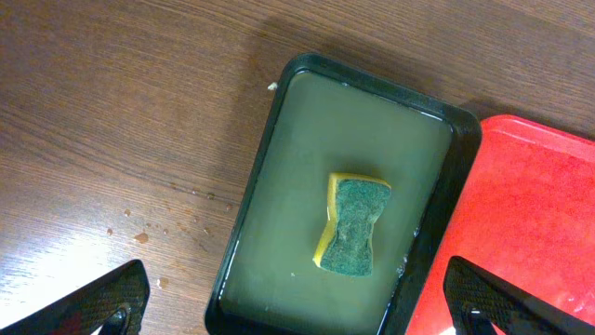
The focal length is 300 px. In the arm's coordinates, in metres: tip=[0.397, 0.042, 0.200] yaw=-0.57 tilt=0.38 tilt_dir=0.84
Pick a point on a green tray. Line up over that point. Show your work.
Green tray: pixel (270, 177)
Going straight down, the gripper lands at: (285, 185)
Error right in the image ≈ -0.016 m
Error up in the image ≈ 0.008 m
Image right, in the arm's axes = (cos(yaw), sin(yaw)) = (cos(-0.57), sin(-0.57)) = (0.842, -0.540)
Image up, in the arm's axes = (-sin(yaw), cos(yaw)) = (0.540, 0.842)
Move = error right × image right + error up × image up = -0.016 × (0.842, -0.540) + 0.008 × (0.540, 0.842) = (-0.009, 0.015) m
New position = tip + move = (0.397, 0.042) + (-0.009, 0.015) = (0.388, 0.057) m
Distance to move = √((-0.009)² + 0.015²) = 0.017 m
Already lined up (within 0.02 m)? 0.017 < 0.02, so yes
